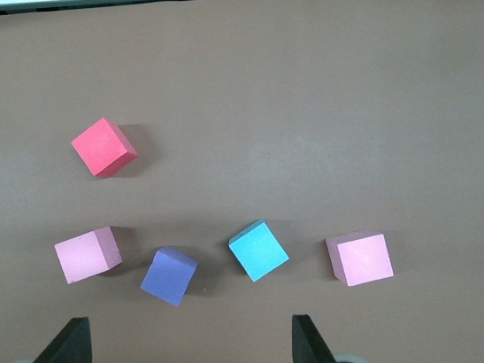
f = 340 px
If someone said the camera shows the pale pink foam cube @ 360,260 on the gripper's left, would you disagree or agree?
disagree
Seen from the camera, in which direction would pushing the pale pink foam cube @ 360,260 sideways never bring it nearer to the pink block @ 103,147: right or left?
right
